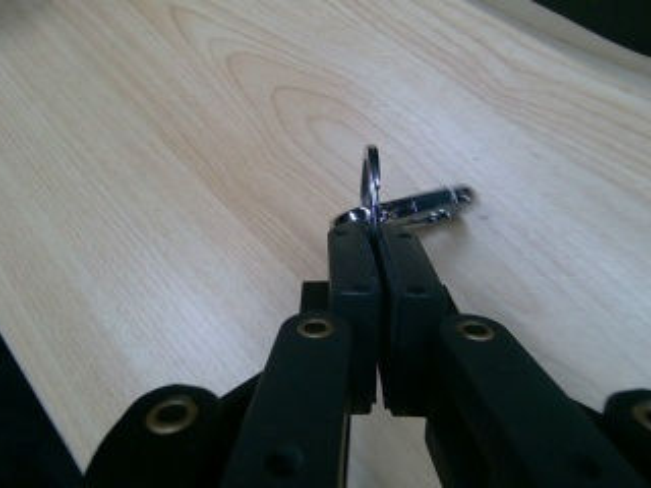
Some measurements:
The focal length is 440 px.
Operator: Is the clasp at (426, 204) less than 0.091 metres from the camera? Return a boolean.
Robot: false
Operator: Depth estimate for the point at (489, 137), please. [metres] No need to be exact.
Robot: ~0.15 metres
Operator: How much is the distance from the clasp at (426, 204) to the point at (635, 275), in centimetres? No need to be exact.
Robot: ~6 centimetres
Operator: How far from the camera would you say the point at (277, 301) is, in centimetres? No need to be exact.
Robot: ~15 centimetres
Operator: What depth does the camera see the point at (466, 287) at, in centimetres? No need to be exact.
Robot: ~14 centimetres
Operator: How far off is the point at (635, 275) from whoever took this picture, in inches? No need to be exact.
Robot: ~5 inches
